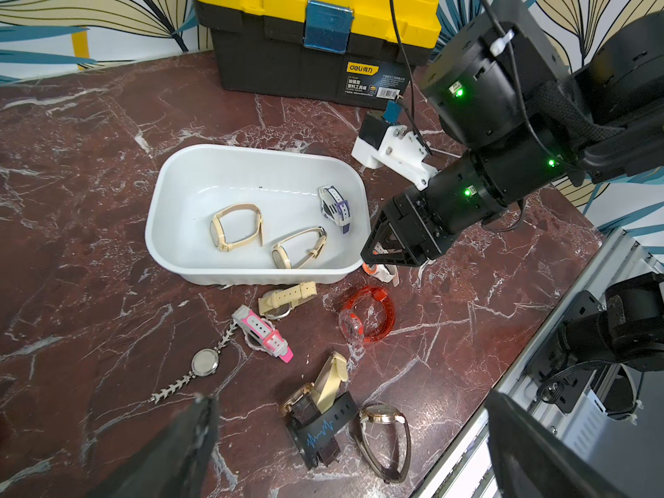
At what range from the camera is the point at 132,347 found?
312 millimetres

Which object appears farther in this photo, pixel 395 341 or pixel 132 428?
pixel 395 341

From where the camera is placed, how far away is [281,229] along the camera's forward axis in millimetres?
399

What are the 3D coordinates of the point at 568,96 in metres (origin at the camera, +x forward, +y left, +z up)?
(0.159, -0.144, 0.087)

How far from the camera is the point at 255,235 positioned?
1.245ft

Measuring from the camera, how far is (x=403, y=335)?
1.209ft

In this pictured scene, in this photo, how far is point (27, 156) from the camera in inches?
15.12

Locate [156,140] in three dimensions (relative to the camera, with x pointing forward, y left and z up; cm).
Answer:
(42.8, 25.6, 14.9)

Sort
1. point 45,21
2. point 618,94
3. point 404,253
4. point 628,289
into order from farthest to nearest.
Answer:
1. point 45,21
2. point 628,289
3. point 404,253
4. point 618,94

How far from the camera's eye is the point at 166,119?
0.449 m

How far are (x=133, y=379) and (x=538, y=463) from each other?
35.3 centimetres

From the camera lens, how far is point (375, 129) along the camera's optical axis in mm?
269

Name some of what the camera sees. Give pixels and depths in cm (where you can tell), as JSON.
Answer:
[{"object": "black-banded watch", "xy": [320, 424], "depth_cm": 25.9}, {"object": "white storage box", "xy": [160, 194], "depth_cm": 33.1}, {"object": "white-and-orange watch", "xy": [384, 272]}]

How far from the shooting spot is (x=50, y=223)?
0.352 metres

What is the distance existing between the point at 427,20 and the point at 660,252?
615mm

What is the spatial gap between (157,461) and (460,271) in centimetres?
43.4

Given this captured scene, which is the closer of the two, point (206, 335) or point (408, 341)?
point (206, 335)

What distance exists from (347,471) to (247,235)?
28.5 cm
